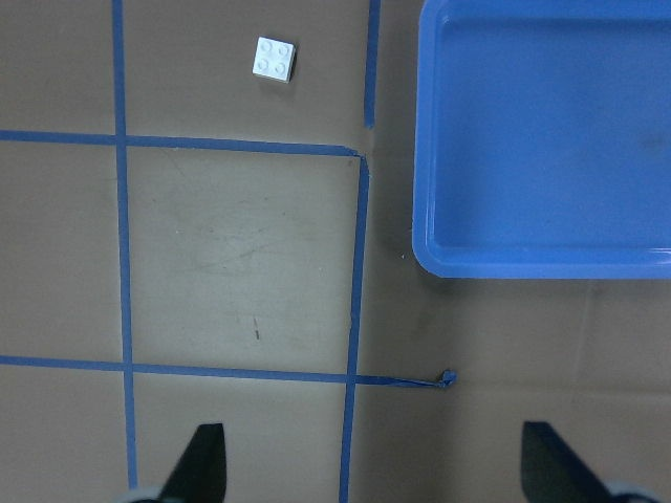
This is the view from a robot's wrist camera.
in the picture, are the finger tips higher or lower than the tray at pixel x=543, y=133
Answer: lower
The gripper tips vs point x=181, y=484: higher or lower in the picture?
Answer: higher
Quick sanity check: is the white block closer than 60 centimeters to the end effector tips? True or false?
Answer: true
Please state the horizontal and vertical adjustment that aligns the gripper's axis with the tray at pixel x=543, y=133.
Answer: 18.5 centimeters to the right, then 14.0 centimeters up
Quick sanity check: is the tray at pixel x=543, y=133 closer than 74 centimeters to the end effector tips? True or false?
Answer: true
